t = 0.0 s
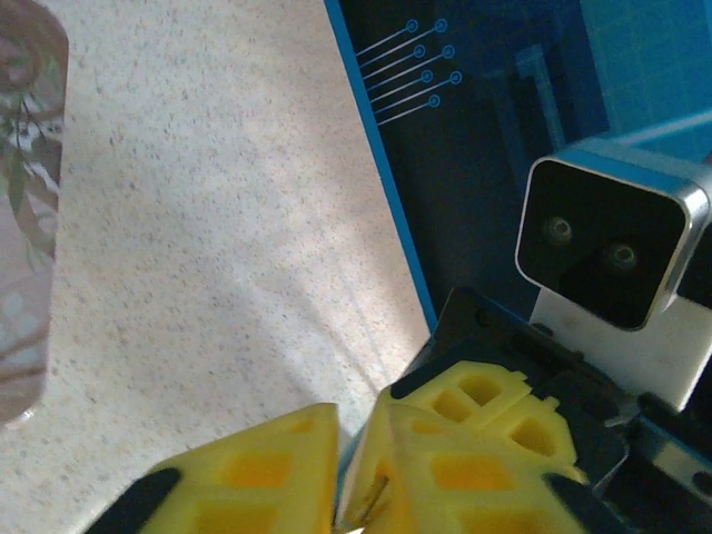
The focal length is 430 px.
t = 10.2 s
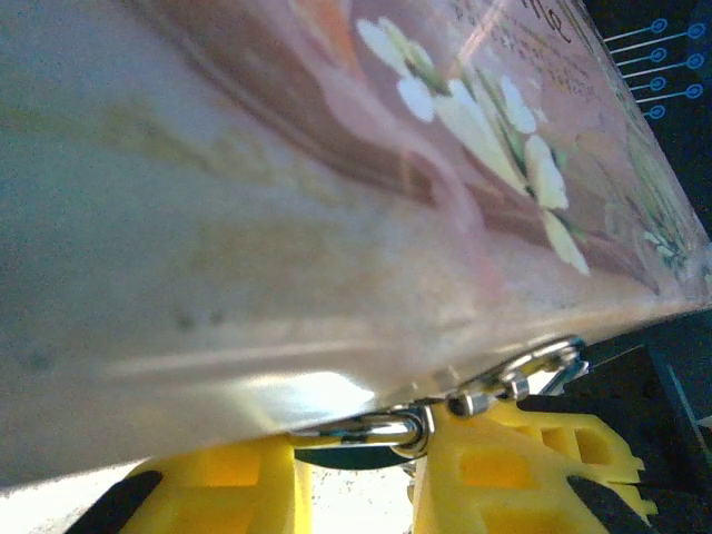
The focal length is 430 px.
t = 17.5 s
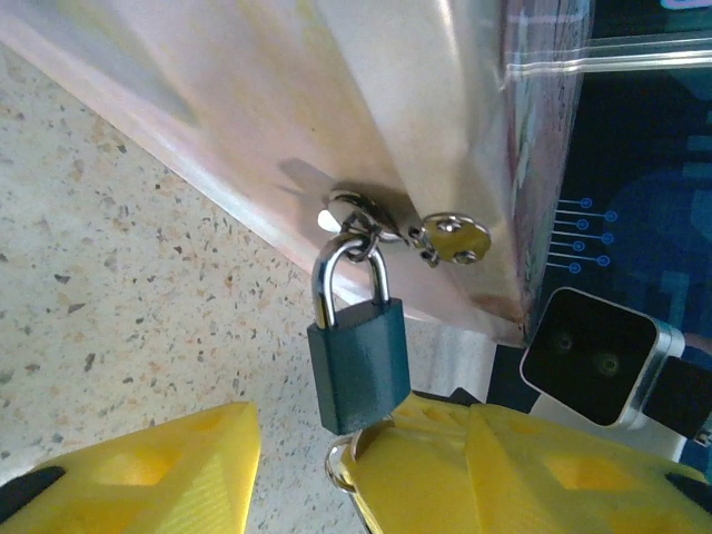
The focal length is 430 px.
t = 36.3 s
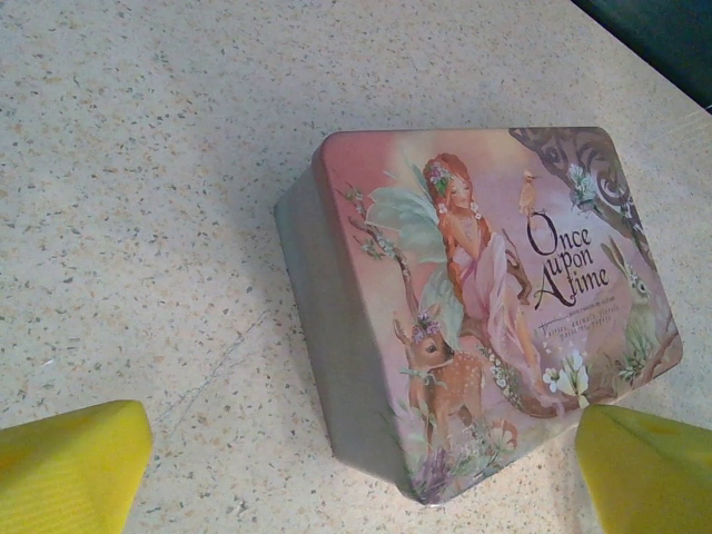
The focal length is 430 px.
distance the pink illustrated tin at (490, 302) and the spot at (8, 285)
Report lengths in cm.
Roughly 23.9 cm.
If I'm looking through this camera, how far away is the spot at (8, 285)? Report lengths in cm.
Roughly 20.5 cm.
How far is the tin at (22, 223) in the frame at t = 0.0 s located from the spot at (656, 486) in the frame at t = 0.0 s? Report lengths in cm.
Roughly 23.3 cm.
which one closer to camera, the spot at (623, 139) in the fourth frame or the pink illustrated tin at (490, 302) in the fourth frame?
The pink illustrated tin at (490, 302) in the fourth frame.
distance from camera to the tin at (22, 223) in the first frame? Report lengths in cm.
Roughly 16.5 cm.
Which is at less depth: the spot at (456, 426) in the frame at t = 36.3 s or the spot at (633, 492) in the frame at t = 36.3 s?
The spot at (633, 492) in the frame at t = 36.3 s.
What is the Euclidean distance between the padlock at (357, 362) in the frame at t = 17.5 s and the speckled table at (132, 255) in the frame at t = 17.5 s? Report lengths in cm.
Roughly 6.3 cm.
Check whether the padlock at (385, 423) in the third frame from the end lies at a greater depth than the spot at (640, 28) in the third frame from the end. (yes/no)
No.
